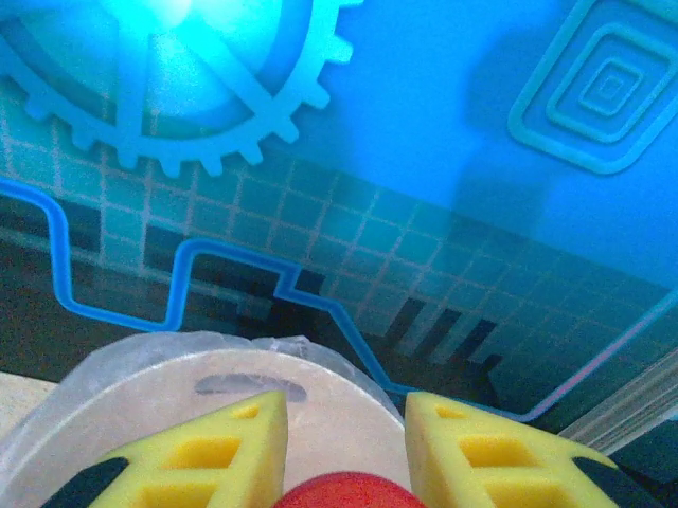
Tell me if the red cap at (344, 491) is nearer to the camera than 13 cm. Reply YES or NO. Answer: YES
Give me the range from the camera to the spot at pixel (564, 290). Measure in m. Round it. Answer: 0.41 m
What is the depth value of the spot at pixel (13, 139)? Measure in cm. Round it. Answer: 33 cm
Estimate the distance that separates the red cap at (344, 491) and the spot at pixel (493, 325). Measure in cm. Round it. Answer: 41 cm
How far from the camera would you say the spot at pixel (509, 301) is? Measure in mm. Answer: 425 mm
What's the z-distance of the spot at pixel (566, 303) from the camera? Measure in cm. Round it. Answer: 42 cm
